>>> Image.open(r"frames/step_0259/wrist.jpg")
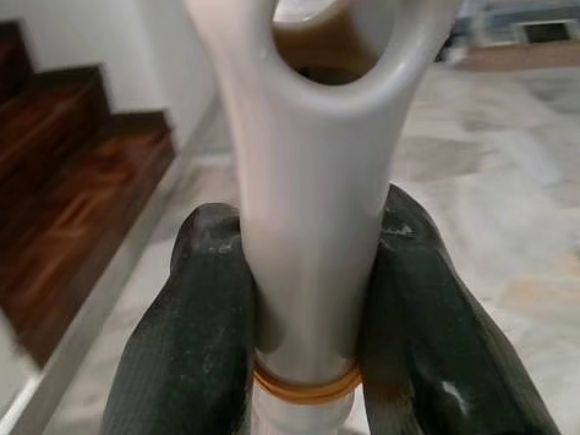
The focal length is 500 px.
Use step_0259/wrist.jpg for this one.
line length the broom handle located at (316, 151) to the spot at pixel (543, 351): 108.0 centimetres
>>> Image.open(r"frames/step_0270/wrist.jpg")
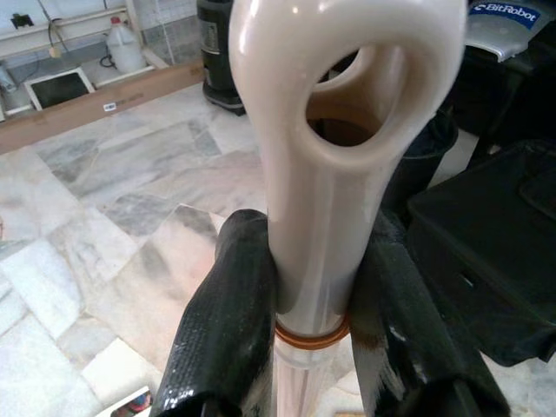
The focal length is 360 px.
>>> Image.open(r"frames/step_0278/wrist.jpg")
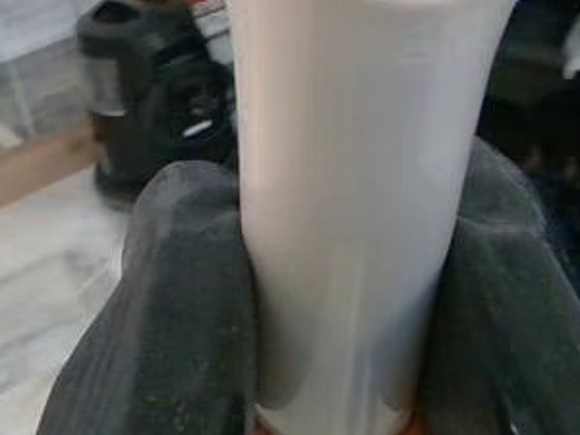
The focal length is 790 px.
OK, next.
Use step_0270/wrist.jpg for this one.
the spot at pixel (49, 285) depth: 98.3 centimetres
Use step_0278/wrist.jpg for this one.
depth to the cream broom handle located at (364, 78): 6.1 centimetres
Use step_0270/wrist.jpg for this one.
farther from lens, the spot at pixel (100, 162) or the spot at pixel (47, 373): the spot at pixel (100, 162)
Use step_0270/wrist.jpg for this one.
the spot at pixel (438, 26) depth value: 8.1 centimetres
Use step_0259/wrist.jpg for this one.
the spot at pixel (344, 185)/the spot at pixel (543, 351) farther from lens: the spot at pixel (543, 351)
